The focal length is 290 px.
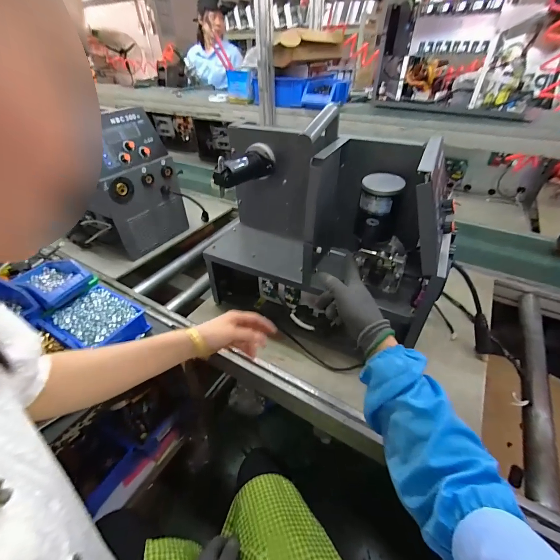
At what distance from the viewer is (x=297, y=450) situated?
47.91 inches

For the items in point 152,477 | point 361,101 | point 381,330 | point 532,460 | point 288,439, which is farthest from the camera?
point 288,439

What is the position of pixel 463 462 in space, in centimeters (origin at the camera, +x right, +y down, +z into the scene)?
(20.0, 19.9, 31.2)

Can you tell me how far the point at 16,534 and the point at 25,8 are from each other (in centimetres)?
32.7

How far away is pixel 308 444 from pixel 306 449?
0.068 ft

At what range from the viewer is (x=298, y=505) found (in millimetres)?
595

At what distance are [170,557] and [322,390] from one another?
405 millimetres

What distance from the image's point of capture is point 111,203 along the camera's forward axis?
2.861ft

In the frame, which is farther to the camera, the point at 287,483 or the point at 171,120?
the point at 171,120

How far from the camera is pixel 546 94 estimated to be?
1.26 m

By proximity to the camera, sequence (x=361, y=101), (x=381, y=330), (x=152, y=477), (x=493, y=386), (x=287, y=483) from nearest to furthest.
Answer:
1. (x=381, y=330)
2. (x=287, y=483)
3. (x=493, y=386)
4. (x=152, y=477)
5. (x=361, y=101)

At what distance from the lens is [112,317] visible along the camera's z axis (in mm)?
686

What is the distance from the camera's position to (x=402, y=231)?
0.60 meters

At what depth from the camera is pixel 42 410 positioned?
34.9 cm

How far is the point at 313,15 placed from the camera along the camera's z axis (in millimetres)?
1048

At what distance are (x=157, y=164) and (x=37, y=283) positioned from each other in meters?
0.49

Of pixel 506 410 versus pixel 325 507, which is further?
pixel 325 507

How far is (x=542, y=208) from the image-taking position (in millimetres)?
1394

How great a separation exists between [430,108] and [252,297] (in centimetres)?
82.2

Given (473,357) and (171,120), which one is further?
(171,120)

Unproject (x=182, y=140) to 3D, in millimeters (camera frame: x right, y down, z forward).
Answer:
(-700, -1001, 2050)

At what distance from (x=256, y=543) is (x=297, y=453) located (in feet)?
2.42

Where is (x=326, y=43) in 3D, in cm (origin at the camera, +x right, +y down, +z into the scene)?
(14.3, -73.1, 88.4)
